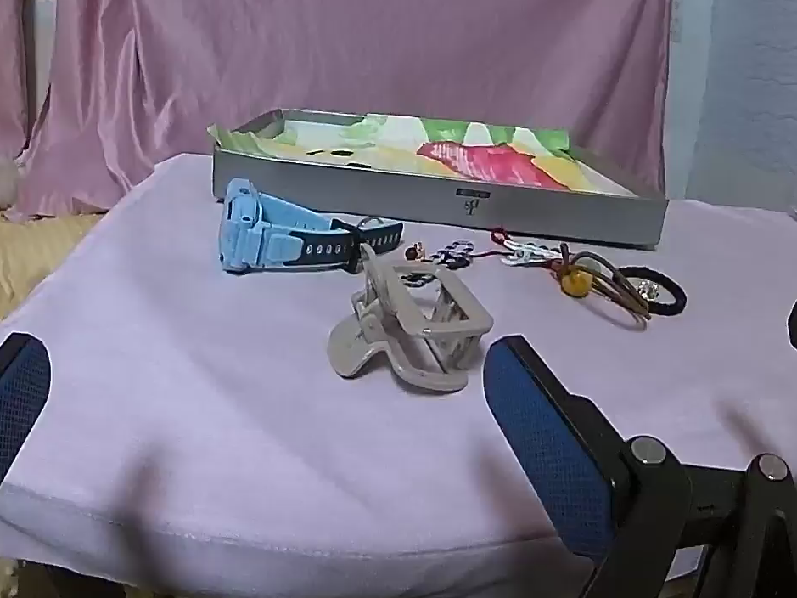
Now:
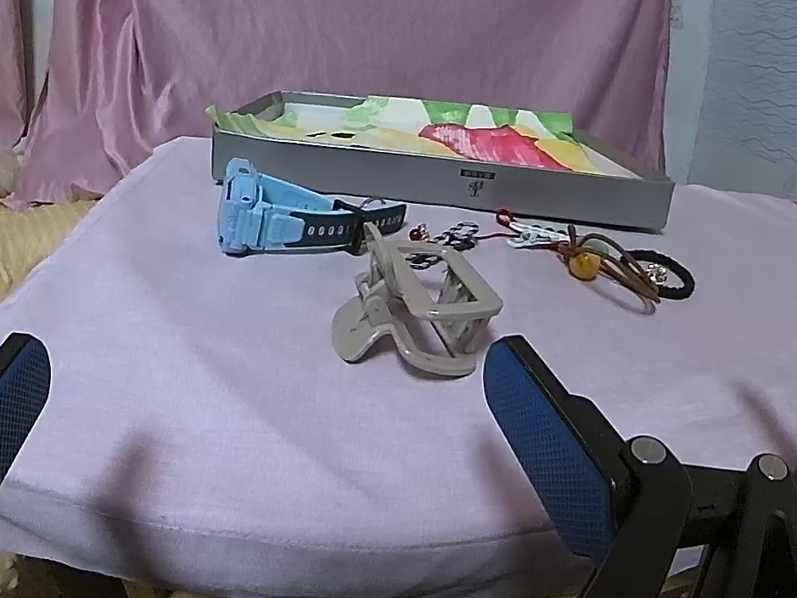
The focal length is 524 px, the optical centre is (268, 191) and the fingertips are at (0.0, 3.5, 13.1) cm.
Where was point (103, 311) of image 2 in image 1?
[106, 321]
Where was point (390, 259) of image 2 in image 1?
[385, 278]
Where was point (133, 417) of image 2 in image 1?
[136, 425]
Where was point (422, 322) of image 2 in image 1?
[415, 340]
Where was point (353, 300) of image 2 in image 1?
[349, 318]
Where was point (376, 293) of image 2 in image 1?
[371, 311]
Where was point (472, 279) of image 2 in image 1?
[464, 298]
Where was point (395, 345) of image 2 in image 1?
[389, 361]
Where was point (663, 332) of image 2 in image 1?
[654, 348]
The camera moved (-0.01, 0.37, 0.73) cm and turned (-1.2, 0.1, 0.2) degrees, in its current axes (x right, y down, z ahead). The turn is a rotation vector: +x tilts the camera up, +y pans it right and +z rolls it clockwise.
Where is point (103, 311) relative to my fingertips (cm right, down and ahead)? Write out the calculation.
Same point in image 1: (106, 321)
Lens distortion: small
Corrected for the turn = (106, 321) rotated by (1.2, -0.1, -0.2) degrees = (106, 310)
Shift in x = 106 - 103 = 3 px, too small to triangulate
Depth by eye: about 20.6 cm
Right of the camera: about -6.9 cm
Down from the camera: about 5.0 cm
Offset = (right, down, depth) - fingertips = (-6.9, 5.0, 20.6) - (0.0, 3.5, 13.1) = (-6.9, 1.5, 7.5) cm
Between the fingers? no
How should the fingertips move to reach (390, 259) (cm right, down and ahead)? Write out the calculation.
Same point in image 1: (385, 278)
Lens distortion: small
Corrected for the turn = (385, 278) rotated by (1.2, -0.1, -0.2) degrees = (384, 266)
Shift in y = 266 - 259 = 7 px, too small to triangulate
Depth by eye: about 20.1 cm
Right of the camera: about 4.8 cm
Down from the camera: about 2.7 cm
Offset = (right, down, depth) - fingertips = (4.8, 2.7, 20.1) - (0.0, 3.5, 13.1) = (4.8, -0.8, 7.0) cm
Between the fingers? no
